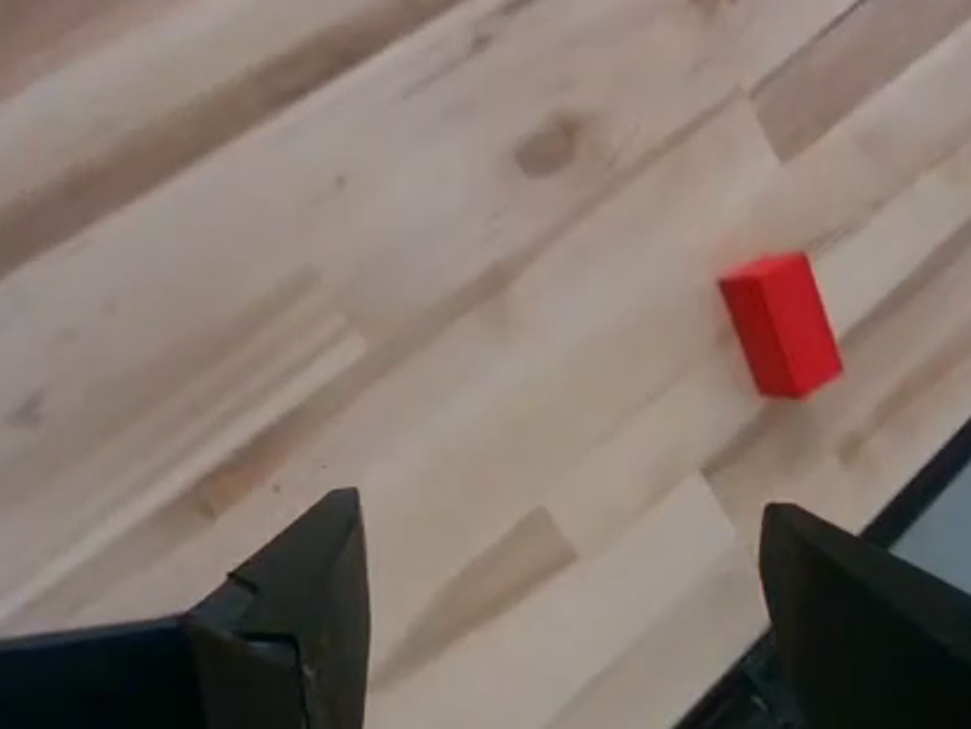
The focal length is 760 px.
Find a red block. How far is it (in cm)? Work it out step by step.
Location: (774, 304)
Endpoints: (759, 261), (808, 394)
Apparent span = √((808 - 759)² + (394 - 261)²) = 142 px
True span ≈ 6.2 cm
Depth = focal length · true span / apparent span = 760 · 6.2 / 142 = 33.2 cm
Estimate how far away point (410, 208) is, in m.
0.290
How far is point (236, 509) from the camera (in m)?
0.275
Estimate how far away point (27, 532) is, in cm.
24.9
